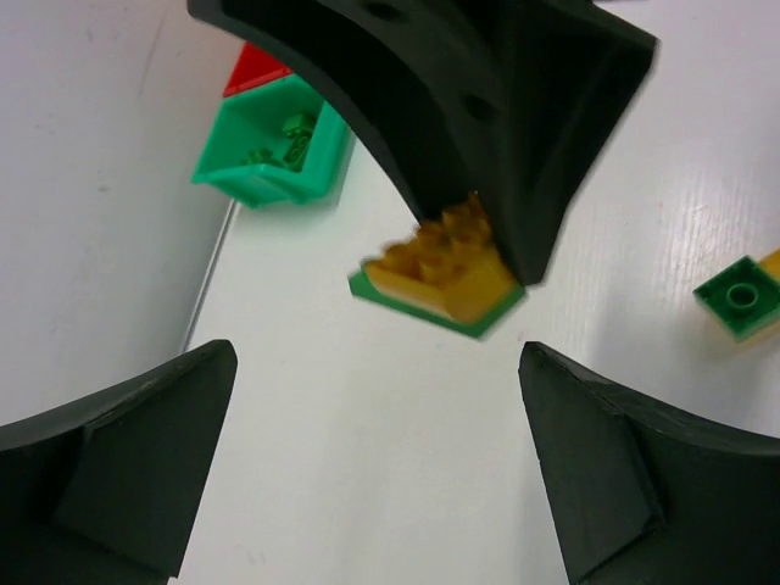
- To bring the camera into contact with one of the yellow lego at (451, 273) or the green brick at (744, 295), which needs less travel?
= the yellow lego
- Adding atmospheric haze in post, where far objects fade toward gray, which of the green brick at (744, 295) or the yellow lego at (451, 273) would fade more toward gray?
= the green brick
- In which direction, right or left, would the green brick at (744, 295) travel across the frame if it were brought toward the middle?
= left
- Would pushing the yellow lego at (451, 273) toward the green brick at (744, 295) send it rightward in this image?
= yes
